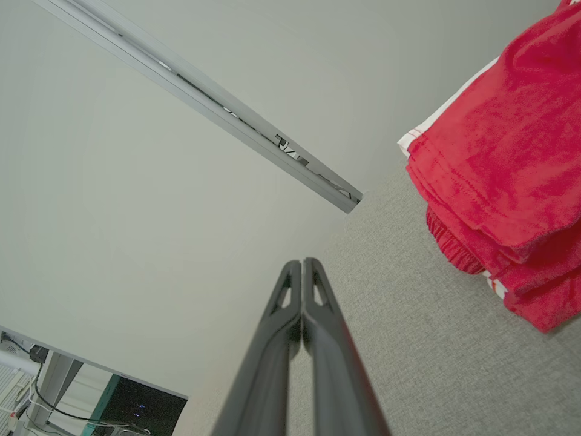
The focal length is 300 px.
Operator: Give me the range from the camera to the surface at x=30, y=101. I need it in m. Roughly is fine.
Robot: Roughly 0.66 m.
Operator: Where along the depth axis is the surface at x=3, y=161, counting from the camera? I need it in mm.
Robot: Roughly 725 mm.
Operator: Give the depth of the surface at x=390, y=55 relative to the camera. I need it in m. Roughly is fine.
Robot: Roughly 0.60 m.
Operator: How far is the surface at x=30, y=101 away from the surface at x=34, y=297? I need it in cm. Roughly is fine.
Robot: Roughly 61 cm.
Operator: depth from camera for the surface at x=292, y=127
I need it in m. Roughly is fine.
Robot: Roughly 0.69 m.
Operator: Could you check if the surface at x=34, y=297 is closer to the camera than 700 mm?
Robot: No.
